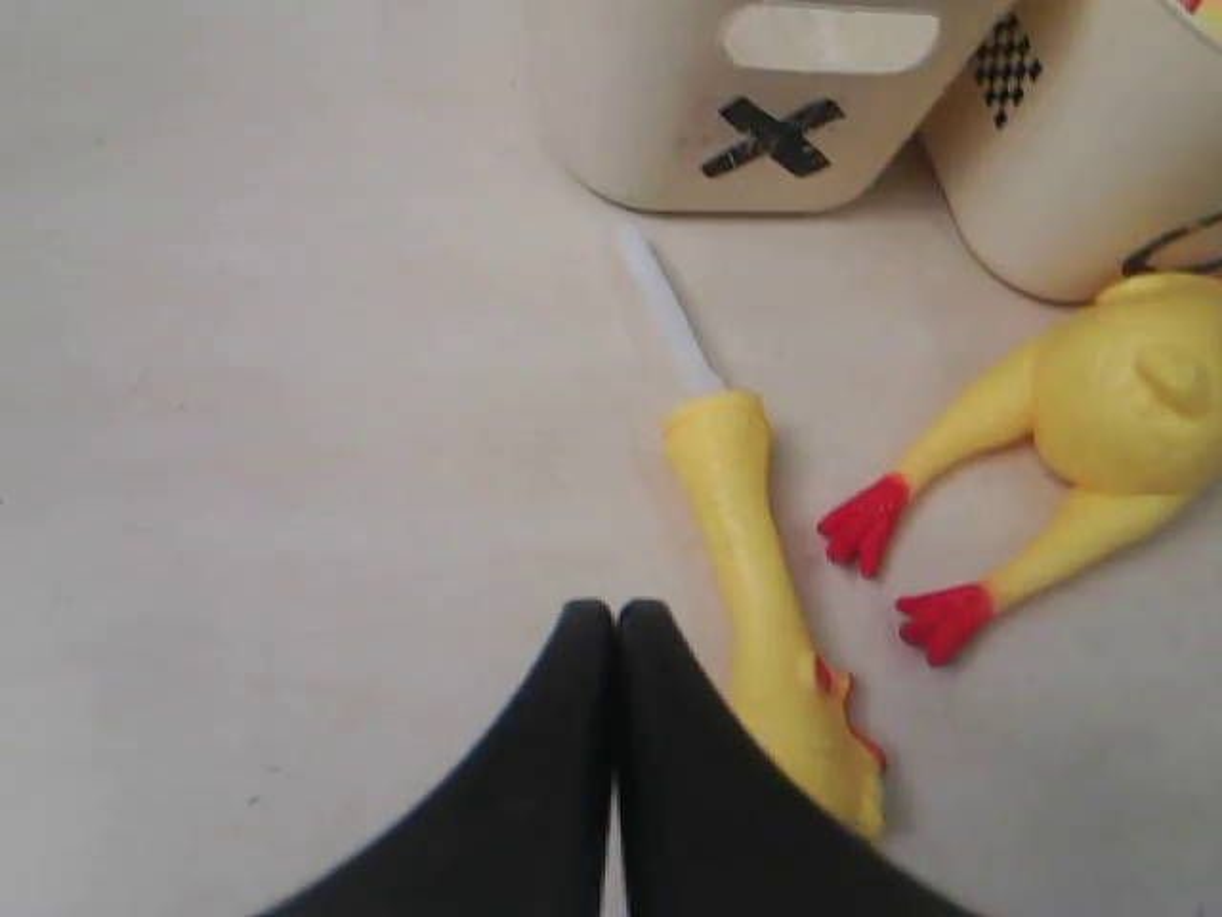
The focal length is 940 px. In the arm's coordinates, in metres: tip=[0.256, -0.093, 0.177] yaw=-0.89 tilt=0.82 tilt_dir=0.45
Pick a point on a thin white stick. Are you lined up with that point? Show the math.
Thin white stick: at (701, 381)
Spot straight below the gripper: (466, 779)
Error right in the image ~ 0.083 m
Error up in the image ~ 0.148 m
Image right, in the arm's axes = (cos(yaw), sin(yaw)) = (cos(-0.89), sin(-0.89)) = (0.629, -0.777)
Image up, in the arm's axes = (-sin(yaw), cos(yaw)) = (0.777, 0.629)
Move = error right * image right + error up * image up = 0.083 * (0.629, -0.777) + 0.148 * (0.777, 0.629) = (0.167, 0.029) m
Target = tip + move = (0.256, -0.093) + (0.167, 0.029) = (0.423, -0.064) m
Distance to move = sqrt(0.167**2 + 0.029**2) = 0.169 m
Lined up (within 0.02 m)? 0.169 >= 0.02, so no
